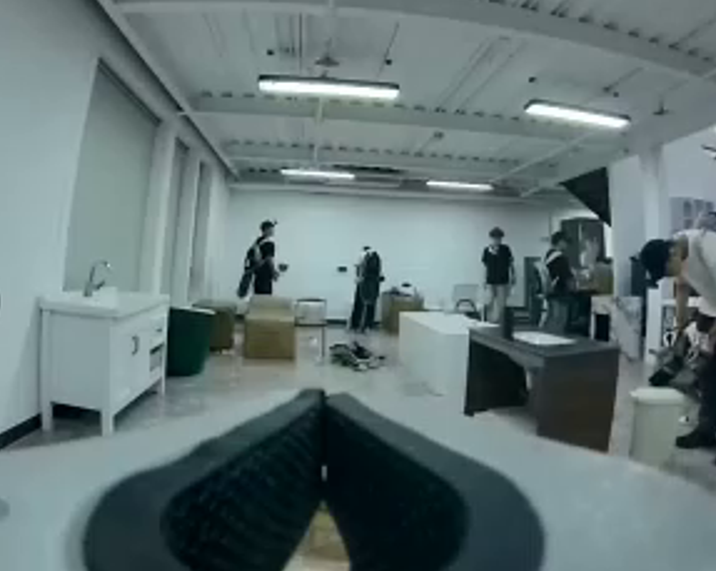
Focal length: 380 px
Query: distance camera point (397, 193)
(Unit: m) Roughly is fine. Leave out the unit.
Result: 5.2
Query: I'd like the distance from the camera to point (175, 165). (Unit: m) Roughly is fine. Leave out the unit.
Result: 4.2
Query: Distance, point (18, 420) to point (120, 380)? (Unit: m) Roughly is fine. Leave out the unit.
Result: 0.6
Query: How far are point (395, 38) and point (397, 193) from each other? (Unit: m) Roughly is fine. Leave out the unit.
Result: 2.8
